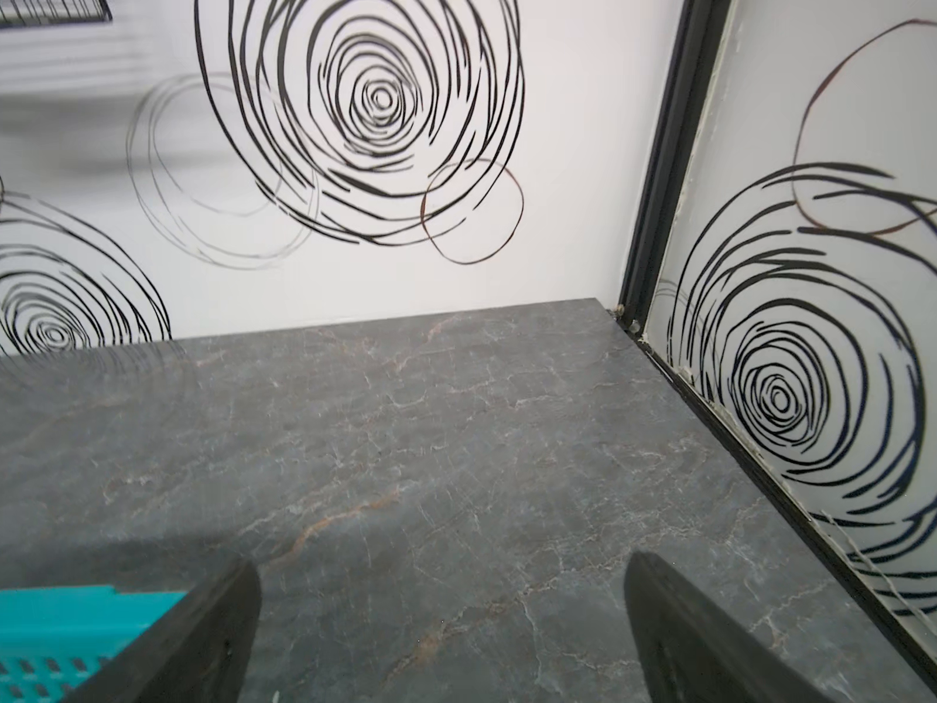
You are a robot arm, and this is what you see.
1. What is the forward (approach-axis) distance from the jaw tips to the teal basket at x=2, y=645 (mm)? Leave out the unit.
25
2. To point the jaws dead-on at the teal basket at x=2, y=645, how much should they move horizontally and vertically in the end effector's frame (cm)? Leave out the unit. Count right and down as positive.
-17.2, 7.7
